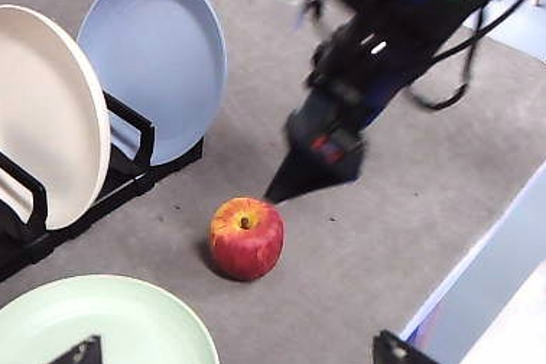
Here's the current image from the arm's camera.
the apple - width (mm) = 67
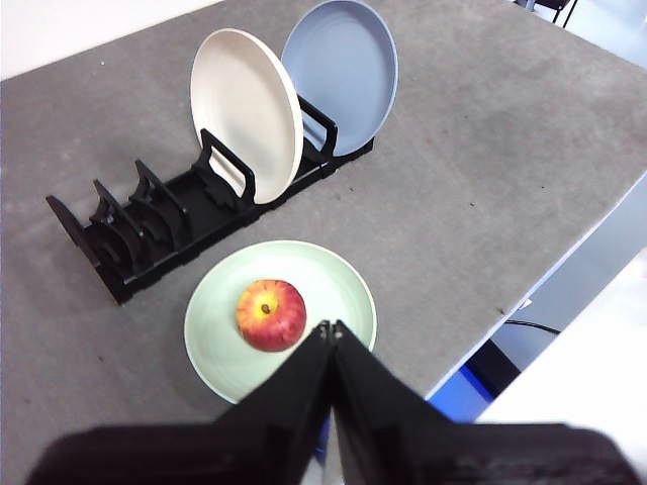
the red apple - width (mm) = 70
